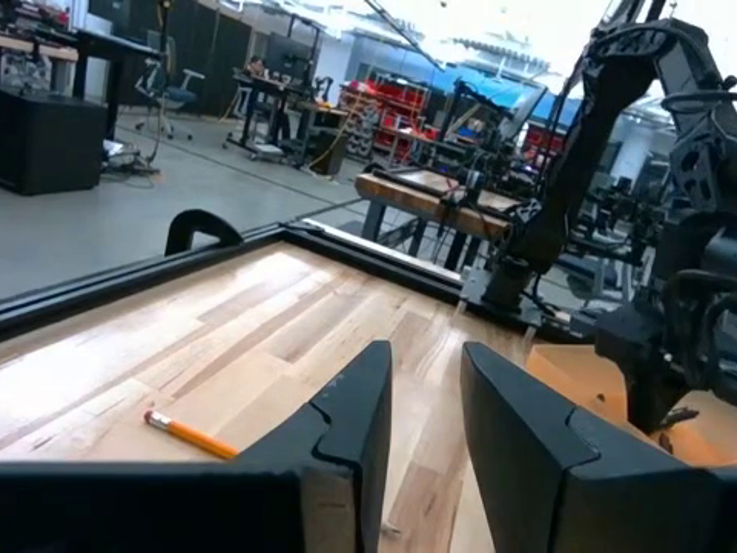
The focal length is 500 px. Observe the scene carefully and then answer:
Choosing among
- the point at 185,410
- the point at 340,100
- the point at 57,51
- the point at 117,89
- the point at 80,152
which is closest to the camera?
the point at 185,410

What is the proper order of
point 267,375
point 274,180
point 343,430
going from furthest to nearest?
point 274,180 > point 267,375 > point 343,430

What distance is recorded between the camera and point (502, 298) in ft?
2.438

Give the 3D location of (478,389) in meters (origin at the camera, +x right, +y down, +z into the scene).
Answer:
(0.021, 0.021, 0.093)

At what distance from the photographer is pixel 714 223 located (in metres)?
0.391

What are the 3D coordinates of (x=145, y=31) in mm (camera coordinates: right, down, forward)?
(-1769, -1941, 4005)

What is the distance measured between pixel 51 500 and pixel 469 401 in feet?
0.256

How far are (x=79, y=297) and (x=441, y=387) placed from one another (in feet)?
1.153

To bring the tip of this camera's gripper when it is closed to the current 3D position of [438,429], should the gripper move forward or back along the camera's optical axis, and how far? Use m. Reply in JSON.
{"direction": "forward", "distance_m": 0.331}

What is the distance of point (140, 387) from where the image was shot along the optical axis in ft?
1.256

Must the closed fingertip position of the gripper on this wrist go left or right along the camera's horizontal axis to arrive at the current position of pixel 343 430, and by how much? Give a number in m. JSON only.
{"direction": "left", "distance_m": 0.018}

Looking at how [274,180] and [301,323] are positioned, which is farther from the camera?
[274,180]

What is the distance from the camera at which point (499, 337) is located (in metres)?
0.686

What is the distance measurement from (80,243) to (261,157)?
271.4 centimetres

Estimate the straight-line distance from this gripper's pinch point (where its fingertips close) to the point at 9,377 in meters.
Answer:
0.364

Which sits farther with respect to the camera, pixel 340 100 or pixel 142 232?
pixel 340 100

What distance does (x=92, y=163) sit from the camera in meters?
3.182

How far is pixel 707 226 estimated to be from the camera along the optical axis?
15.55 inches

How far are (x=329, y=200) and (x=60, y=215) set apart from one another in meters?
1.987

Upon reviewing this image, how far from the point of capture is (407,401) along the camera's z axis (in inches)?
18.38

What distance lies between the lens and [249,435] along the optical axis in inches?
14.40

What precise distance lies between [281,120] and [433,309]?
14.809 feet

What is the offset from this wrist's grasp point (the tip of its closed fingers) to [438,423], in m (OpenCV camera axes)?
(0.049, 0.113, 0.339)

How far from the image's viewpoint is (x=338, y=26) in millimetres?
4809

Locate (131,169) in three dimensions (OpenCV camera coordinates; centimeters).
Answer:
(-170.1, -76.5, 363.4)

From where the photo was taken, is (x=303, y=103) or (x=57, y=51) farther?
(x=303, y=103)

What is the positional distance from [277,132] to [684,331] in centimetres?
487.0
